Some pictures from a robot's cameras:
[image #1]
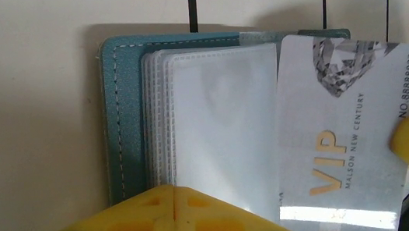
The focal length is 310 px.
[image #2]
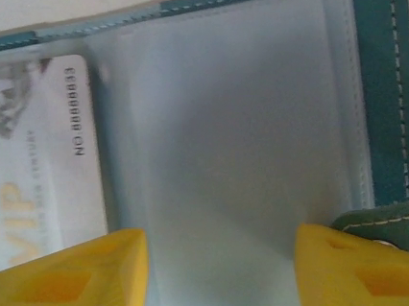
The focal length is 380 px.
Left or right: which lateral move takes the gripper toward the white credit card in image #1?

right

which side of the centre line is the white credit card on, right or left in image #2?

left

